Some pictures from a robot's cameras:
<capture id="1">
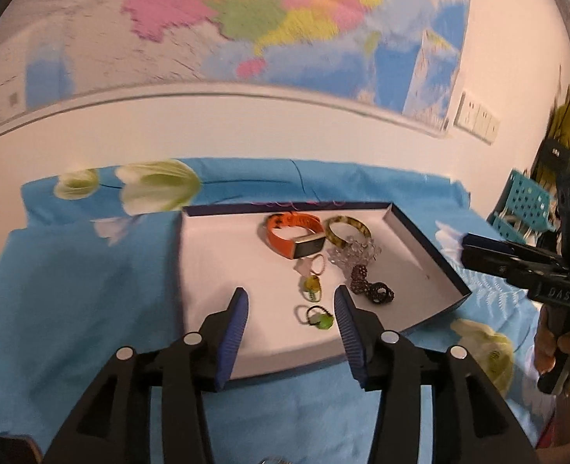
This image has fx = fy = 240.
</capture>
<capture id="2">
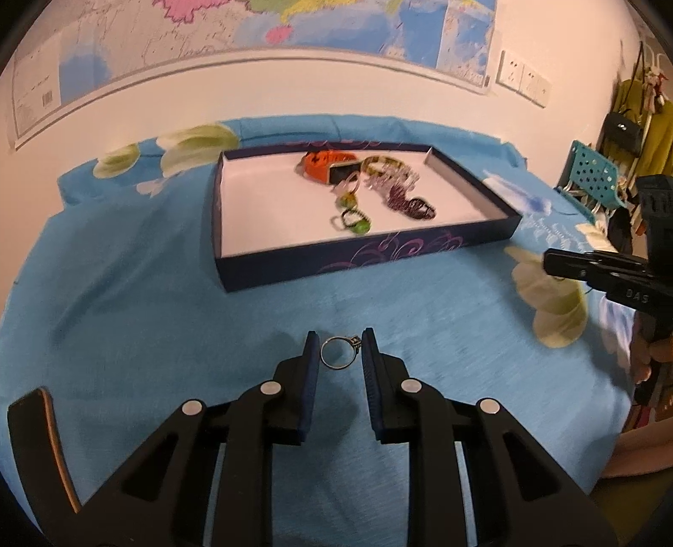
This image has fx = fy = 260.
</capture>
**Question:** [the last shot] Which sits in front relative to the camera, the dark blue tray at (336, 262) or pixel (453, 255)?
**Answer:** The dark blue tray at (336, 262).

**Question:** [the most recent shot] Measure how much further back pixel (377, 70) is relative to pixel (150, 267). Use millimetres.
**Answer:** 154 millimetres.

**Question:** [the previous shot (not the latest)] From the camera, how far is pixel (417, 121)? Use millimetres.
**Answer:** 378 millimetres.

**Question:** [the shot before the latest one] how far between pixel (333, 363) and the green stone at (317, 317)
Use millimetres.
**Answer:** 49 millimetres.

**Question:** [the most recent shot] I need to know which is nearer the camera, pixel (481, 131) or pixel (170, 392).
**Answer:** Pixel (170, 392).

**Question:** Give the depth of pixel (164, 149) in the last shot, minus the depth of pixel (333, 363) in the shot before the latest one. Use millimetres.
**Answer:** 122 millimetres.

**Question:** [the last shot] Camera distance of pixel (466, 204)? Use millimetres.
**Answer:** 286 millimetres.

